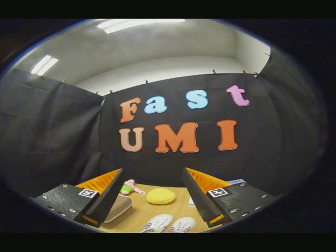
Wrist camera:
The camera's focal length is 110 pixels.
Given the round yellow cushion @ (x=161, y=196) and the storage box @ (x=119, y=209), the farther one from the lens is the round yellow cushion.
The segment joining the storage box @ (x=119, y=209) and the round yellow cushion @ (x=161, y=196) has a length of 26.6 centimetres.
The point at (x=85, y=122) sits 91.1 centimetres from the camera.
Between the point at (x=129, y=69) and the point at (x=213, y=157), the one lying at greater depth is the point at (x=129, y=69).
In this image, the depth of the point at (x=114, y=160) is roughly 97.0 centimetres.
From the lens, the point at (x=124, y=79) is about 180.1 centimetres away.
